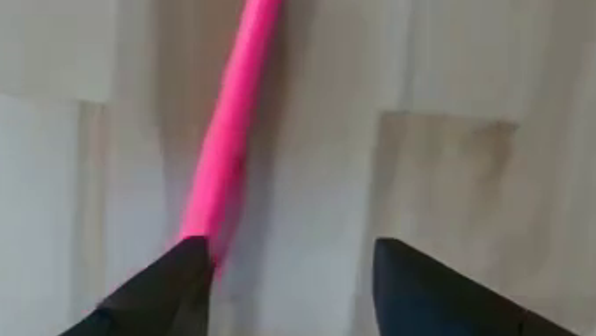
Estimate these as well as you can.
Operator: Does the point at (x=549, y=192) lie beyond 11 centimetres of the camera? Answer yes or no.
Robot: Yes.
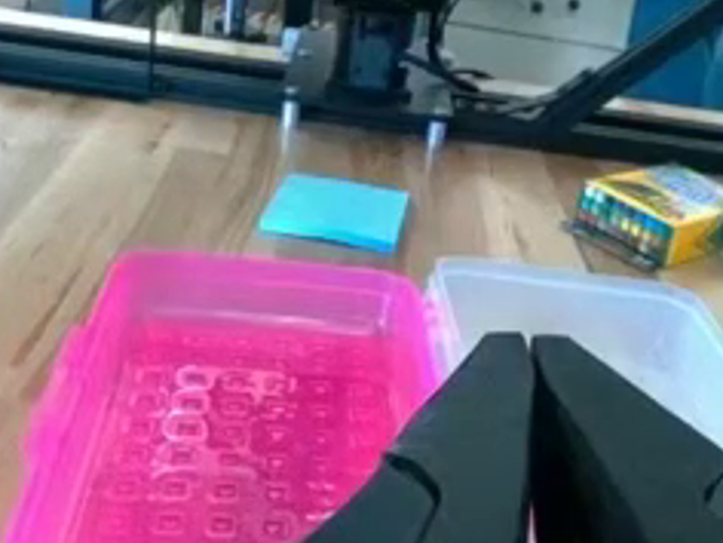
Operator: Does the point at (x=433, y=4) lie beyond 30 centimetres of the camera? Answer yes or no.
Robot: Yes.
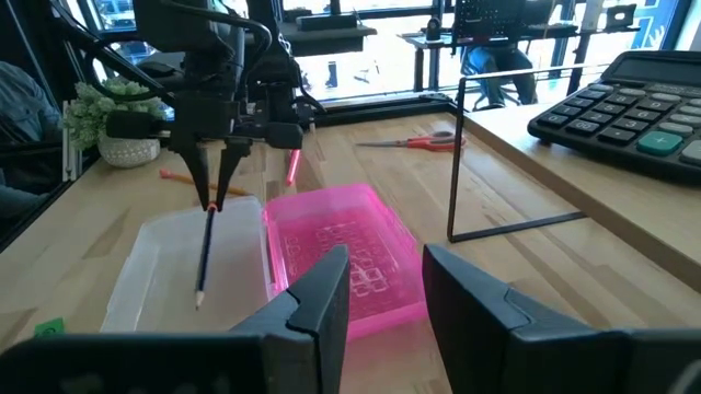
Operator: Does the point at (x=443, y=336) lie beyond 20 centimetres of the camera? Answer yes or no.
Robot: No.
